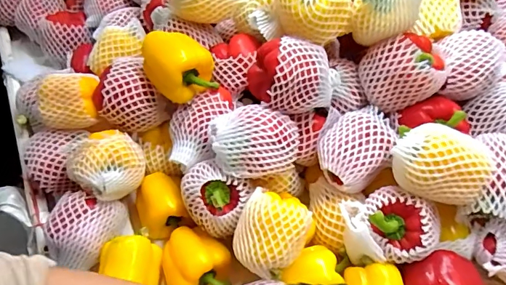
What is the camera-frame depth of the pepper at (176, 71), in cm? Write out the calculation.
Opposite edges: (143, 67), (214, 67)
Actual size across the view ≈ 10.0 cm
Size in the image = 214 - 143 = 71 px
Focal length ≈ 410 px
Depth = focal length × actual size / size in the image = 410 × 10.0 / 71 = 57.7 cm
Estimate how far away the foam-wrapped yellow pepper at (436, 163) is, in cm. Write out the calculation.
Opposite edges: (391, 165), (494, 165)
Actual size across the view ≈ 12.3 cm
Size in the image = 494 - 391 = 103 px
Depth = focal length × actual size / size in the image = 410 × 12.3 / 103 = 49.0 cm
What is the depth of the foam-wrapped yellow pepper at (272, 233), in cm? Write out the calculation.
Opposite edges: (292, 196), (256, 275)
Actual size across the view ≈ 10.2 cm
Size in the image = √((292 - 256)² + (275 - 196)²) = 87 px
Depth = focal length × actual size / size in the image = 410 × 10.2 / 87 = 48.1 cm
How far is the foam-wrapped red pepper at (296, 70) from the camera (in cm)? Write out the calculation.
Opposite edges: (247, 76), (334, 76)
Actual size across the view ≈ 11.4 cm
Size in the image = 334 - 247 = 87 px
Depth = focal length × actual size / size in the image = 410 × 11.4 / 87 = 53.7 cm
